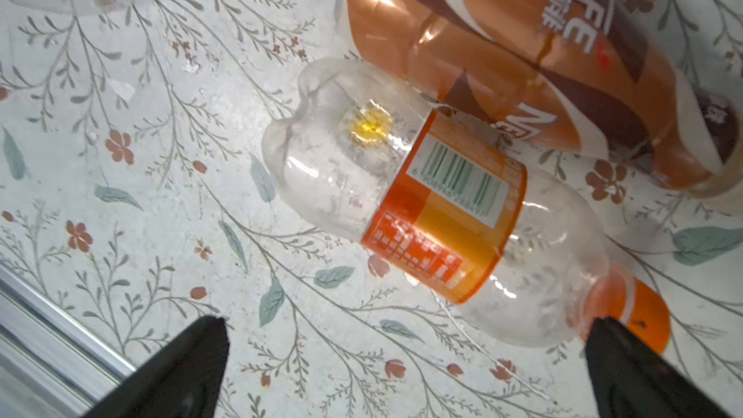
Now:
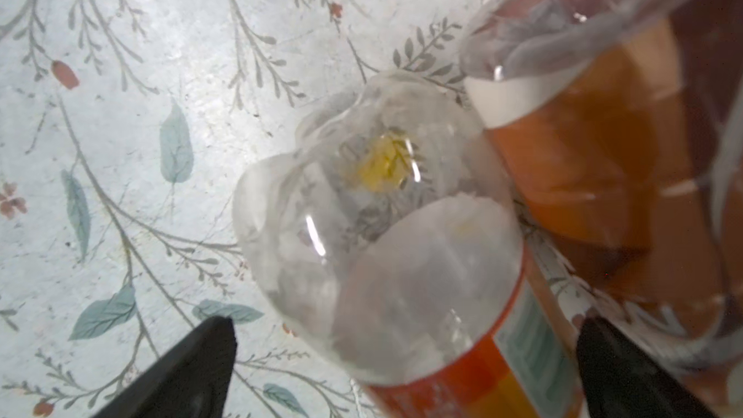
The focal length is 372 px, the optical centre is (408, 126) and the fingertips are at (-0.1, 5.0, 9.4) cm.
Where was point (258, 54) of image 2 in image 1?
[276, 103]
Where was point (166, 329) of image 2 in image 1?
[305, 300]
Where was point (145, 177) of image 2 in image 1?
[255, 205]
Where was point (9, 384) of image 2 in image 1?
[243, 368]
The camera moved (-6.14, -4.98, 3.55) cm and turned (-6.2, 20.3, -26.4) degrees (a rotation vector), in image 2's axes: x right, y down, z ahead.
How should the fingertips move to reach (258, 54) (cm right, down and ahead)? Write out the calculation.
Match in image 1: (276, 103)
Lens distortion: small
Corrected for the turn = (276, 103) rotated by (6.2, -20.3, 26.4) degrees = (141, -51)
Shift in x = 141 - 258 = -117 px
Pixels from centre = 141 - 408 = -267 px
Depth = (focal length · move right - pixels from centre · move ahead) / shift = (372 · (-6.14) - (-267) · 3.55) / (-117) = (-2284.08 - (-947.85)) / (-117) = -1336.23 / (-117) = 11.4 cm
Right of the camera = (x - centre x) · depth / focal length = (258 - 408) · 11.4 / 372 = -4.6 cm
Down from the camera = (y - centre y) · depth / focal length = (54 - 126) · 11.4 / 372 = -2.2 cm
From the fingertips = (right, down, depth) - fingertips = (-4.6, -2.2, 11.4) - (-0.1, 5.0, 9.4) = (-4.5, -7.2, 2.0) cm
Between the fingers? no
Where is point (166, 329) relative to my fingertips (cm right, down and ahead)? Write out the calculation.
Match in image 1: (305, 300)
Lens distortion: small
Corrected for the turn = (305, 300) rotated by (6.2, -20.3, 26.4) degrees = (76, 179)
Shift in y = 179 - 329 = -150 px
Pixels from centre = 179 - 126 = 53 px
Depth = (focal length · move down - pixels from centre · move ahead) / shift = (372 · (-4.98) - 53 · 3.55) / (-150) = (-1852.56 - 188.15) / (-150) = -2040.71 / (-150) = 13.6 cm
Right of the camera ≈ -8.9 cm
Down from the camera ≈ 7.0 cm
From the fingertips = (right, down, depth) - fingertips = (-8.9, 7.0, 13.6) - (-0.1, 5.0, 9.4) = (-8.8, 2.0, 4.2) cm
Between the fingers? no
